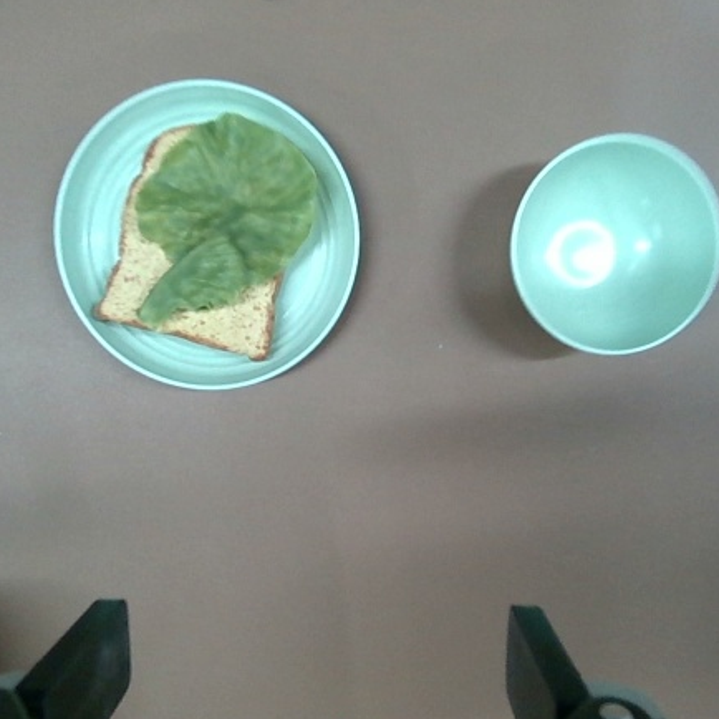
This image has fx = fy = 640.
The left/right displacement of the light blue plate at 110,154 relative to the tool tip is 15.6 cm left.
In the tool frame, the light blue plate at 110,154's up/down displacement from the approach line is 20.1 cm up.
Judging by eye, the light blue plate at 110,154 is 42.5 cm from the camera.
